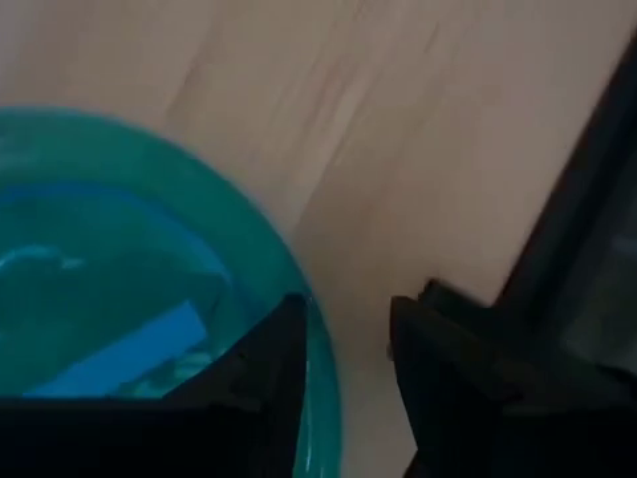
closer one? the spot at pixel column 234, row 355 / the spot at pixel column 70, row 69 spot at pixel column 234, row 355
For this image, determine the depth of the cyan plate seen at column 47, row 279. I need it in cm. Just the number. 11.6
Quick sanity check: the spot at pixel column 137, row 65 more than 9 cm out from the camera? Yes
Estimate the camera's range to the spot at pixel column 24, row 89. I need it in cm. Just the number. 12.0
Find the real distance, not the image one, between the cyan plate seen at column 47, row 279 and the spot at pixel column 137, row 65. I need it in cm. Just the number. 6.5
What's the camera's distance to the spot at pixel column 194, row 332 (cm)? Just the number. 11.8
